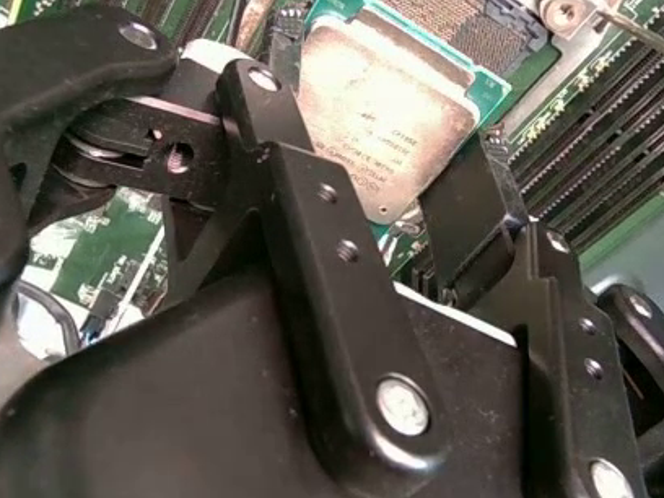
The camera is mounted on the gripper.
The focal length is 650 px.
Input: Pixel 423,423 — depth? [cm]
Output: 6.8 cm.
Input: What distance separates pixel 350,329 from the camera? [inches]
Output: 2.9 in.
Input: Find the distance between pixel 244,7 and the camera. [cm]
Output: 15.4 cm.
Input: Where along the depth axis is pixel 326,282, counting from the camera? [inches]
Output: 3.0 in.
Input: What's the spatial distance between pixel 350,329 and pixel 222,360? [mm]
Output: 15 mm.
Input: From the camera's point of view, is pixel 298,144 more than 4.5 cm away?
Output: Yes.
